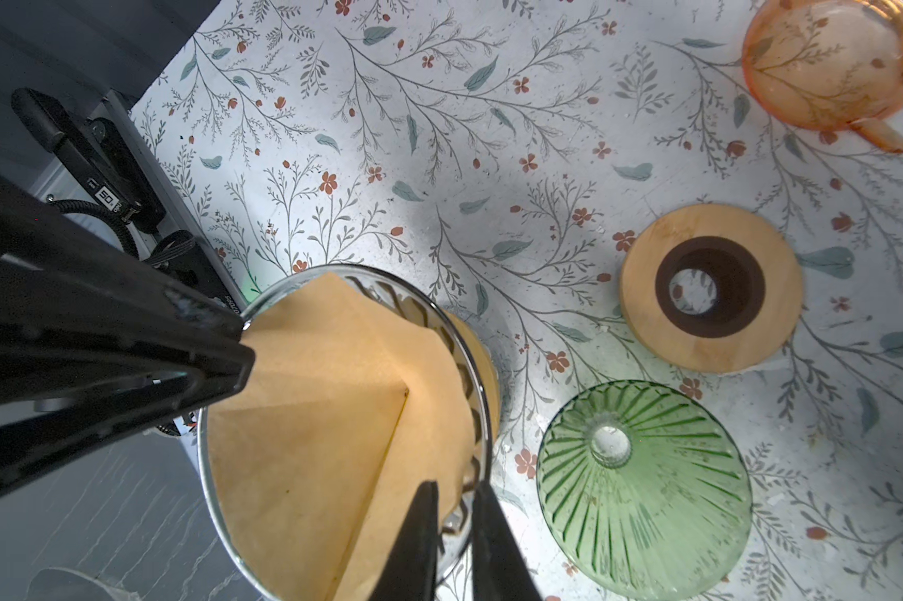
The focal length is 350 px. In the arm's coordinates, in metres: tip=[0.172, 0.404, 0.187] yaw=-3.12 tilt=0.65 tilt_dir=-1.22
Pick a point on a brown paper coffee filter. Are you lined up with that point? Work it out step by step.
Brown paper coffee filter: pixel (347, 422)
Spot straight below the gripper: (462, 482)
Error right in the image ~ -0.059 m
Error up in the image ~ 0.009 m
Image right, in the arm's axes = (cos(yaw), sin(yaw)) = (cos(-3.12), sin(-3.12)) = (-1.000, -0.022)
Image up, in the arm's axes = (-sin(yaw), cos(yaw)) = (0.022, -1.000)
Move = error right * image right + error up * image up = -0.059 * (-1.000, -0.022) + 0.009 * (0.022, -1.000) = (0.059, -0.008) m
Goal = tip + move = (0.172, 0.404) + (0.059, -0.008) = (0.231, 0.396) m
Length of the move = sqrt(0.059**2 + (-0.008)**2) = 0.060 m
Lined up (within 0.02 m)? 0.060 >= 0.02, so no
